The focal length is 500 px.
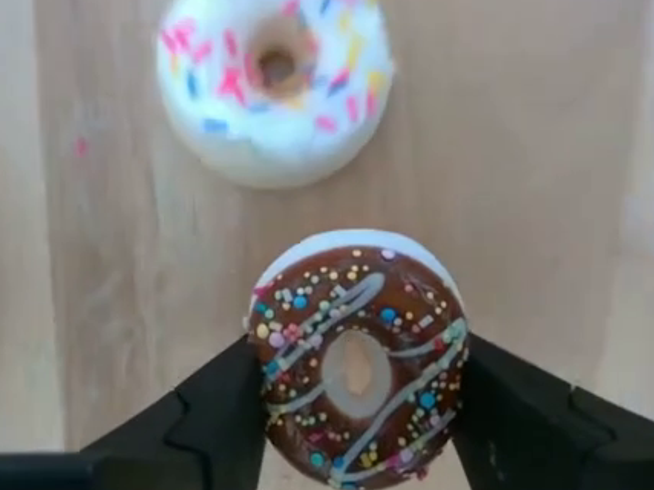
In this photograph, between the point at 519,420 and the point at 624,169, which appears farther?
the point at 624,169

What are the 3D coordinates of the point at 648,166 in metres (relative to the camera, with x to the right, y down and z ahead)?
(0.080, -0.020, 0.127)

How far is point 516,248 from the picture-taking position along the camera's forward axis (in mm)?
127

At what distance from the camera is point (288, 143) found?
98 millimetres

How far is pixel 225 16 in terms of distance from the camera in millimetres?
96

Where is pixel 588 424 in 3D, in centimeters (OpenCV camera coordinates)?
(3.3, 2.3, 6.3)

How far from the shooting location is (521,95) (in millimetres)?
121

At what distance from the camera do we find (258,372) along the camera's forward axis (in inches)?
3.38

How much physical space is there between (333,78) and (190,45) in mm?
28

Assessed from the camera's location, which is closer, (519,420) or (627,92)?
(519,420)

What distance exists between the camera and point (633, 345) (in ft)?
0.443

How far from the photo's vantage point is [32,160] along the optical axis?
11.3cm

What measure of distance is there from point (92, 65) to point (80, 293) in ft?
0.177

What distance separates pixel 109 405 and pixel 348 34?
106 millimetres

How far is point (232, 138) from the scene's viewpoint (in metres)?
0.097

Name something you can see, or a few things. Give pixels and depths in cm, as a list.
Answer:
- tiny cream donut (274,66): 10.0 cm
- tiny brown sprinkled donut (356,363): 8.7 cm

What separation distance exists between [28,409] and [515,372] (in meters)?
0.117

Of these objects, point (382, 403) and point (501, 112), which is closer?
point (382, 403)
